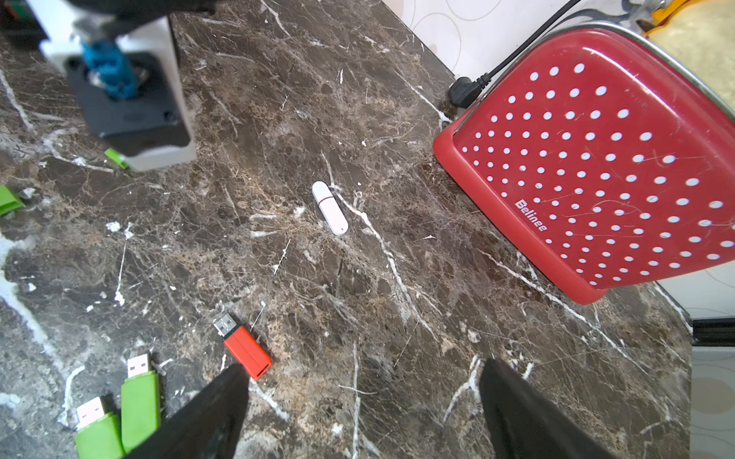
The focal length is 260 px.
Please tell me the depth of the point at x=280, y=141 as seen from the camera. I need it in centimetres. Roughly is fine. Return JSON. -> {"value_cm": 29}
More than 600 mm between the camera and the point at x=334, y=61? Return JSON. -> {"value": false}
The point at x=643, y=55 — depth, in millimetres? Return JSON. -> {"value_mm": 190}
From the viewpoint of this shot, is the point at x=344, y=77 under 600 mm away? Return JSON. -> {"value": true}
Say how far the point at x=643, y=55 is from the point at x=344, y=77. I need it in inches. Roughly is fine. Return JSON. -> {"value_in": 12}
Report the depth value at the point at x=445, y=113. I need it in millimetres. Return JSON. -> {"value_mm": 397}
